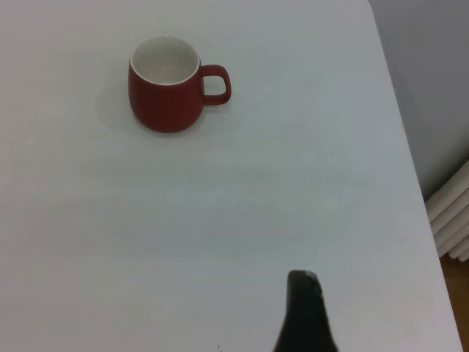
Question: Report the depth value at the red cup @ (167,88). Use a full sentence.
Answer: From the look of it, the red cup @ (167,88) is 48.5 cm from the camera.

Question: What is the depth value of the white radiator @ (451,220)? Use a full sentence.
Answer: The white radiator @ (451,220) appears at a camera distance of 111.8 cm.

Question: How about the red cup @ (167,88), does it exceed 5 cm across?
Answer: yes

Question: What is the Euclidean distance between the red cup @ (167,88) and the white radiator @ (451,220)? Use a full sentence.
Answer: The distance separating the red cup @ (167,88) and the white radiator @ (451,220) is roughly 90.5 cm.

